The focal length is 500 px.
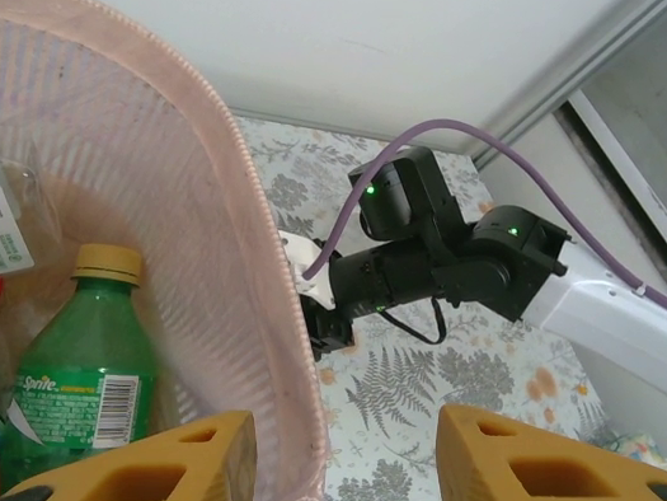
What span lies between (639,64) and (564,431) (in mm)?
632

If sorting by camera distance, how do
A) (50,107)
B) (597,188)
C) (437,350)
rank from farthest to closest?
(597,188) → (437,350) → (50,107)

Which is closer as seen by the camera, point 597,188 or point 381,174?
point 381,174

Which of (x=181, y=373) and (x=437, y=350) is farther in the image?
(x=437, y=350)

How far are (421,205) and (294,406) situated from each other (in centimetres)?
24.2

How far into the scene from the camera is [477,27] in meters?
0.771

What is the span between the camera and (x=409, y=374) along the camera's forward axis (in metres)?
0.607

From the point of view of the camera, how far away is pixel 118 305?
0.813 ft

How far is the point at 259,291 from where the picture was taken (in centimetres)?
19.2

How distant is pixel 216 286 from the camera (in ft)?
0.710

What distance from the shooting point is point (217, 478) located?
0.069 m

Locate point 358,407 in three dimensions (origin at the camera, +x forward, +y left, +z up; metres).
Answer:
(0.541, -0.027, -0.170)

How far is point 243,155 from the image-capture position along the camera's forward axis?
0.204 m

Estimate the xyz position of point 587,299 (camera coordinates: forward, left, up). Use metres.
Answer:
(0.346, -0.177, -0.034)

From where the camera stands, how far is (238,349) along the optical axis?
20.2 cm

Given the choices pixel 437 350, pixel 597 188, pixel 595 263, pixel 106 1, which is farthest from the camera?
pixel 597 188

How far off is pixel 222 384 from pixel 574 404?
714 mm

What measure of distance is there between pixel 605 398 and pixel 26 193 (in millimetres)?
978

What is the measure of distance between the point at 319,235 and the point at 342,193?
0.100m

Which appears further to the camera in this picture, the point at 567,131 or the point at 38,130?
the point at 567,131

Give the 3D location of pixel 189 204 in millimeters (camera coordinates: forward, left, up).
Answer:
(229, 66, 21)

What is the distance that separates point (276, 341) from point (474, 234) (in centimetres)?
23.3

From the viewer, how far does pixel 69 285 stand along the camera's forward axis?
261 millimetres
